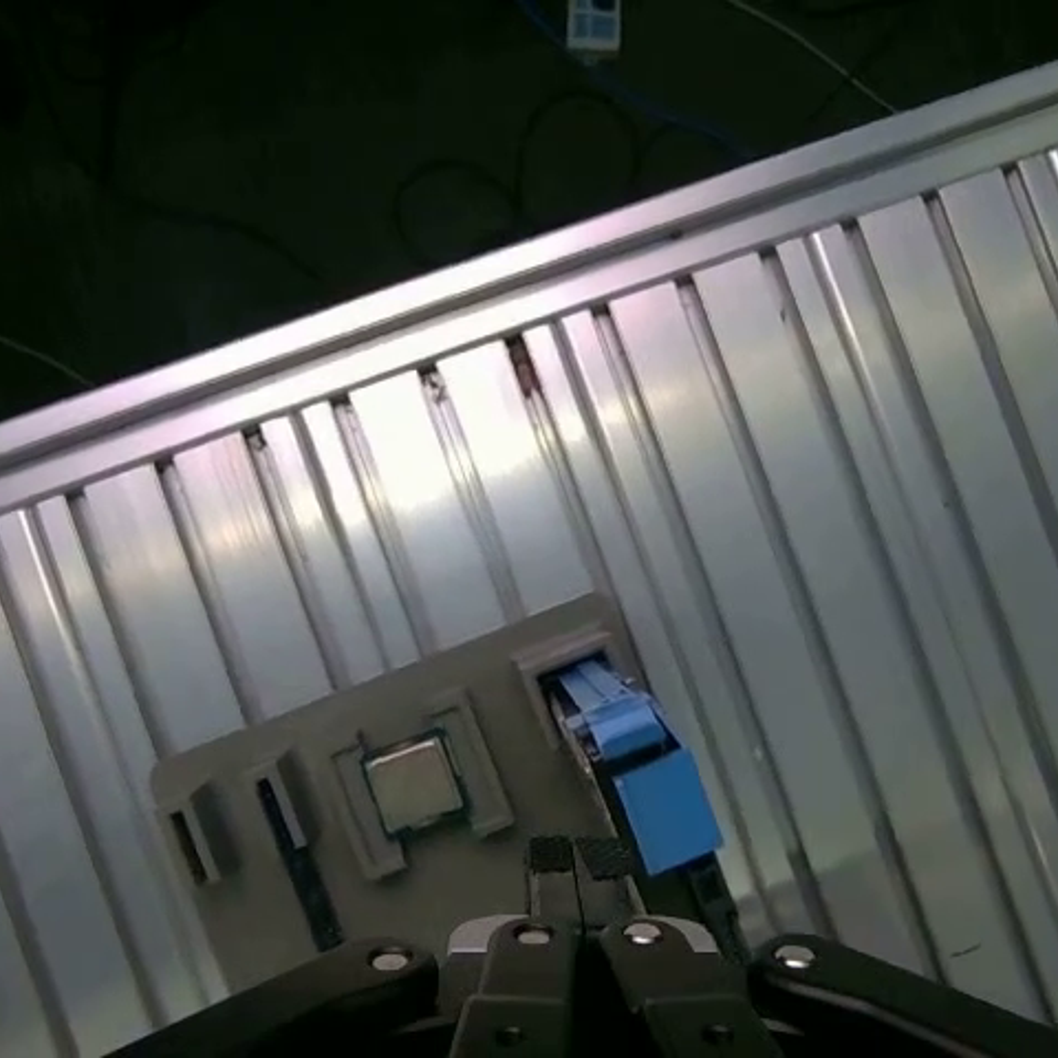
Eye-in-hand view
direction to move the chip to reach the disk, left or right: right
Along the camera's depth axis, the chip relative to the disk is farther.
